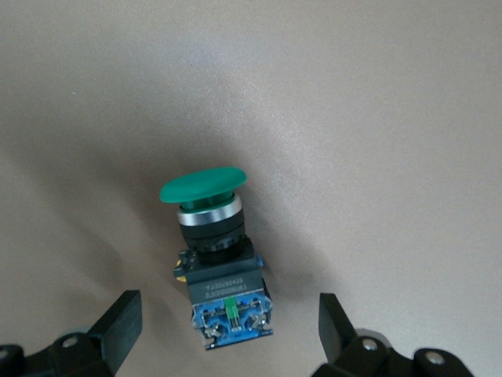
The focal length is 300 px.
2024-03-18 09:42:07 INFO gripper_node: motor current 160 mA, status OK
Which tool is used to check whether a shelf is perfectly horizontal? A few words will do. A spirit level
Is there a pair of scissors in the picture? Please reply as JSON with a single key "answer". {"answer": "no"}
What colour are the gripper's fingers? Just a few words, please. Black
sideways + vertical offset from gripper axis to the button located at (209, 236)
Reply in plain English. Jog 0.8cm left and 4.4cm up.
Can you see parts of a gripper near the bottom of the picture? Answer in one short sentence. Yes, two dark gripper fingers are visible near the bottom corners.
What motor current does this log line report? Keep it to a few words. 160 mA
